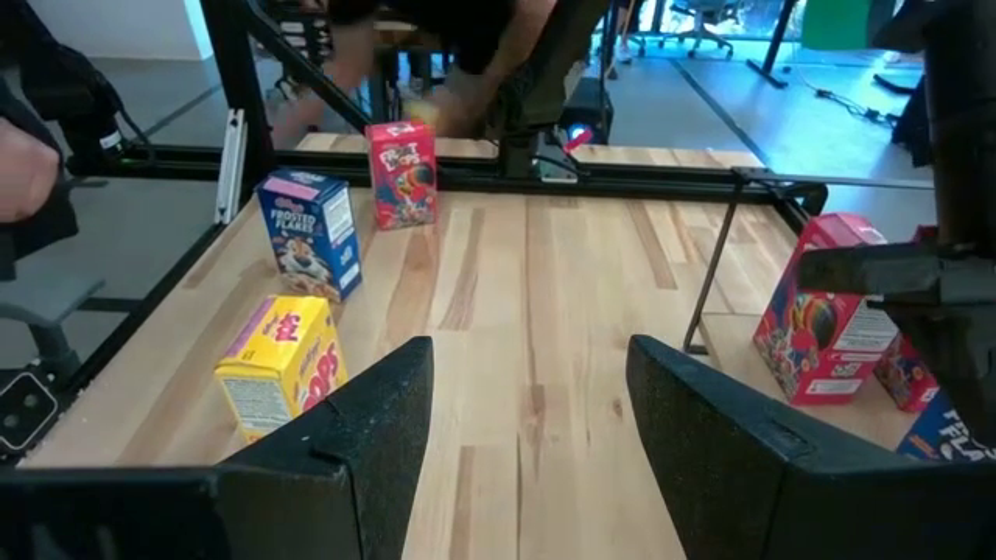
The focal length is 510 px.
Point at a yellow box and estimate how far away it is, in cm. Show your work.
Pixel: (282, 367)
Edges: (224, 391), (334, 327)
Size in pixels = √((334 - 224)² + (391 - 327)²) = 127 px
Actual size ≈ 7.8 cm
Distance from the camera = focal length × actual size / size in pixels = 510 × 7.8 / 127 = 31.3 cm
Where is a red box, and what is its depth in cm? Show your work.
Pixel: (402, 140)
Edges: (398, 123), (409, 224)
Size in pixels = √((409 - 398)² + (224 - 123)²) = 102 px
Actual size ≈ 12.4 cm
Distance from the camera = focal length × actual size / size in pixels = 510 × 12.4 / 102 = 62.0 cm
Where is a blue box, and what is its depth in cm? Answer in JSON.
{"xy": [939, 441], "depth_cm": 28.4}
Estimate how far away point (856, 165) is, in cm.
281.5
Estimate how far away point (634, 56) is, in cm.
429.7
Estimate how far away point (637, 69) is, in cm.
422.5
